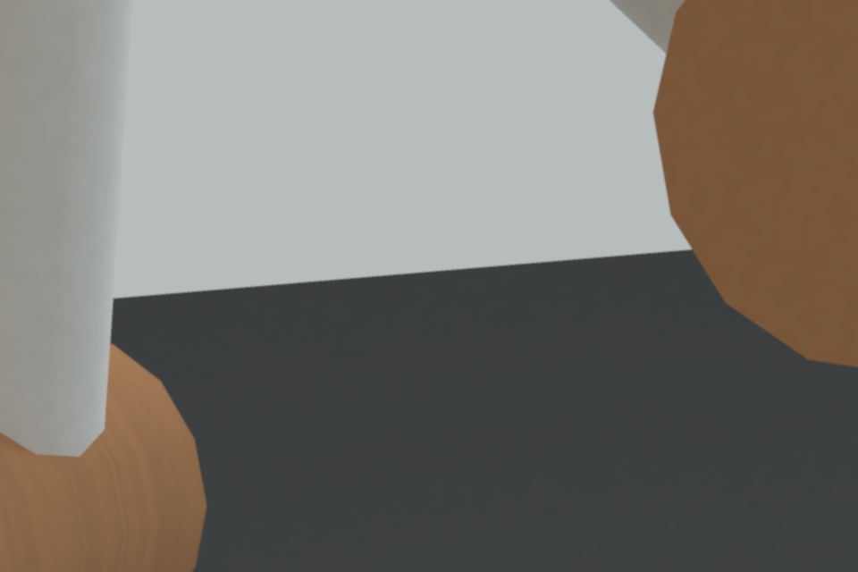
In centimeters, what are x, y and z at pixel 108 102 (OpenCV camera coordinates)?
(-8.2, -4.7, 81.2)

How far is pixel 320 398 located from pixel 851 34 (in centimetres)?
436.4

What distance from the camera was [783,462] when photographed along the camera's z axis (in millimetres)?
4574

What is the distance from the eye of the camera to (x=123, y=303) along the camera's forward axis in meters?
5.533

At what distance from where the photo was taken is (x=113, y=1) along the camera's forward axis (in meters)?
0.804

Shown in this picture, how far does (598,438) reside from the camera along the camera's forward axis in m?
4.689

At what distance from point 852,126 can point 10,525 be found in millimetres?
326

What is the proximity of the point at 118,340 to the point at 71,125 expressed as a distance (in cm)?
447.0

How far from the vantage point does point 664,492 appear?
4405 millimetres

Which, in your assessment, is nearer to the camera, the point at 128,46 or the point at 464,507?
the point at 128,46

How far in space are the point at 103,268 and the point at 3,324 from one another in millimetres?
32

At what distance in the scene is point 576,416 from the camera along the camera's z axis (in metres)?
4.816

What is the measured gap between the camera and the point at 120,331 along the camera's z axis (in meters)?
5.323

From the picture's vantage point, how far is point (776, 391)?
498.8 cm

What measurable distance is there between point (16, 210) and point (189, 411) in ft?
13.165

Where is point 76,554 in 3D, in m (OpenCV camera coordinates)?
(-0.091, 0.069, 0.826)

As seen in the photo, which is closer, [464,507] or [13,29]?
[13,29]

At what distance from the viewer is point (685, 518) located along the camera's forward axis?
14.047 feet

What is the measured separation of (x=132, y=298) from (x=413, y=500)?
1.350 m

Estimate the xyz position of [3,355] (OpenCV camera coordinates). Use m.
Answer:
(-0.108, 0.018, 0.812)
